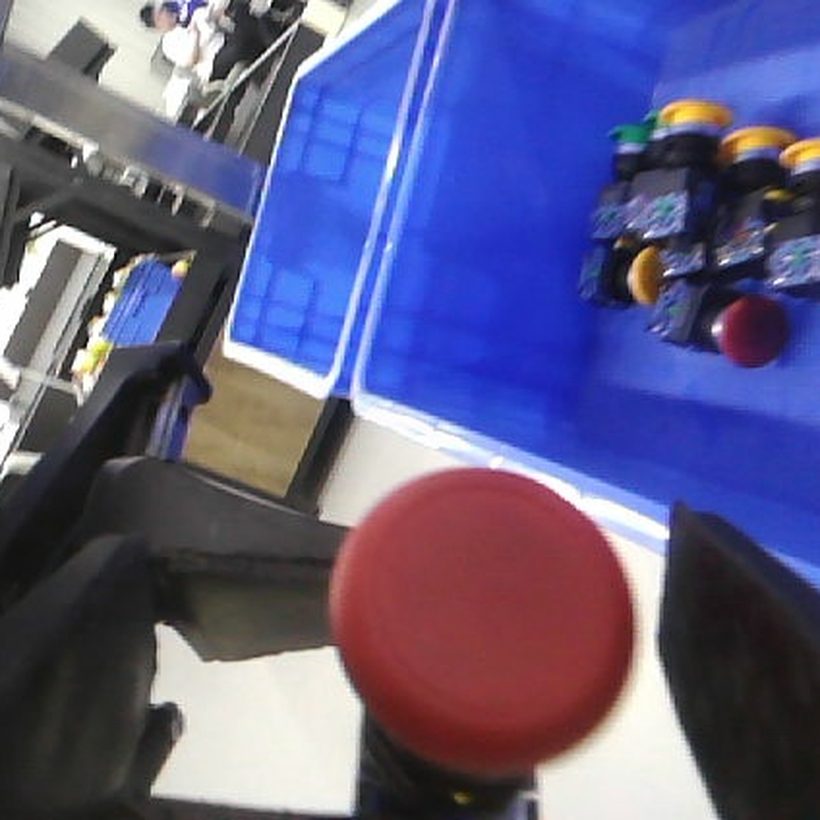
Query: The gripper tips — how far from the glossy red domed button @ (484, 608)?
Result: Close to 0.9 cm.
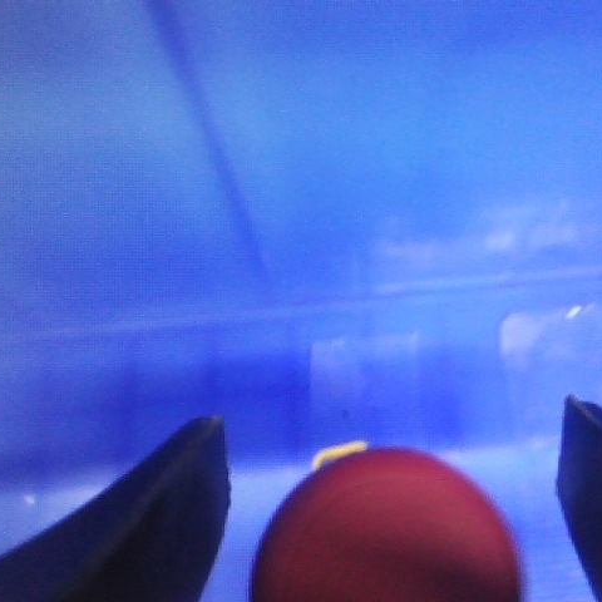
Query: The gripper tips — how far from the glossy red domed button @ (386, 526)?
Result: Close to 2.6 cm.
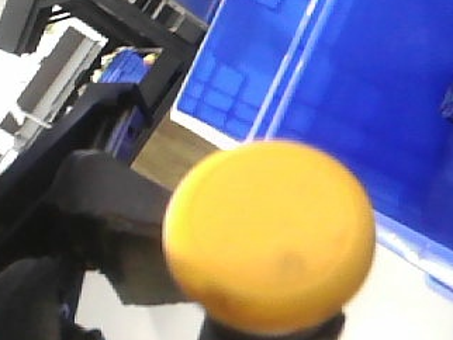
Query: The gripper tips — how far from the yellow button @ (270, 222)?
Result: Close to 1.4 cm.
